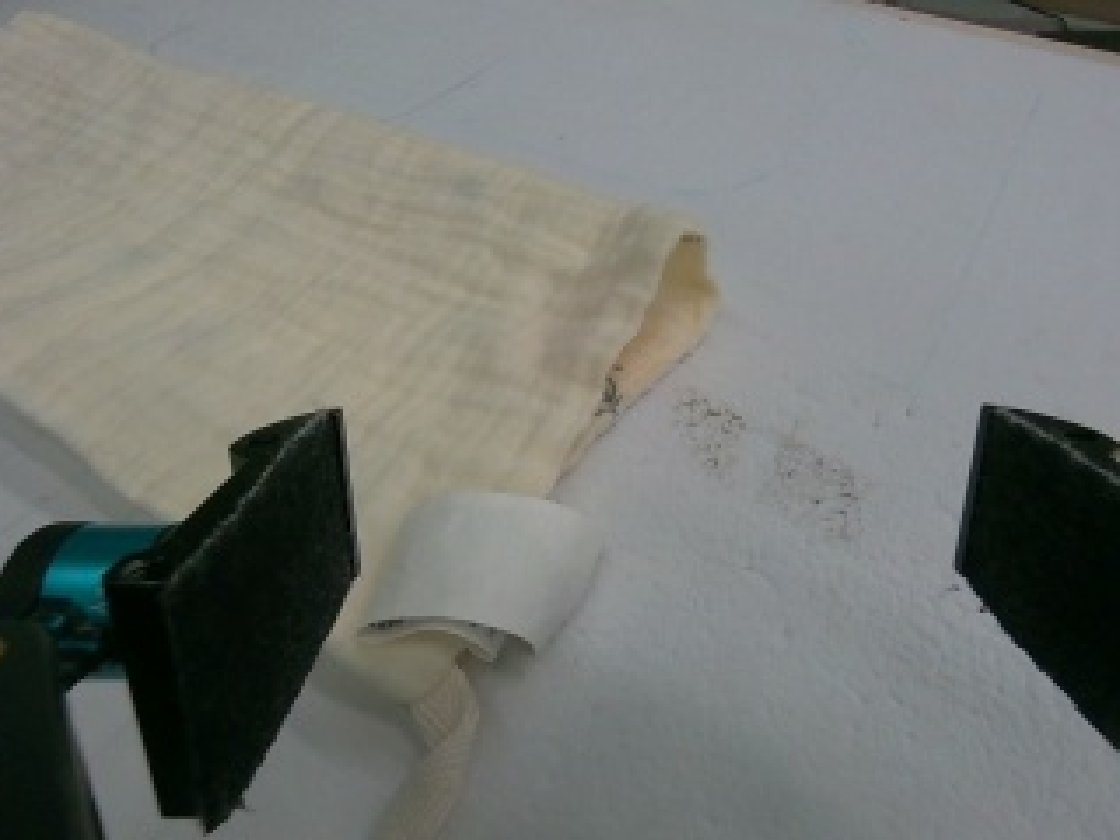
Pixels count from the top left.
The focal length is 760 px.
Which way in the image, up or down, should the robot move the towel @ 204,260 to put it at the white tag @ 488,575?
down
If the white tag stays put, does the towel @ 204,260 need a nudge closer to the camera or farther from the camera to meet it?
closer
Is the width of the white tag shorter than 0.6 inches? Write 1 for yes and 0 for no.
0
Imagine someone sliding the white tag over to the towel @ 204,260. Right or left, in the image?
left
